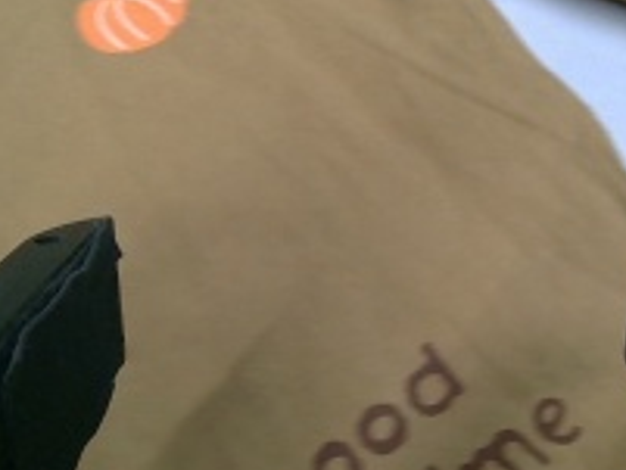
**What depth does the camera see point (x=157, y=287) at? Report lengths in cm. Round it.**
14

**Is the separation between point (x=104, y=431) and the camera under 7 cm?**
no

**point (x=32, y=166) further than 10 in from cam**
no

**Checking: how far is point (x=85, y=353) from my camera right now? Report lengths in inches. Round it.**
3

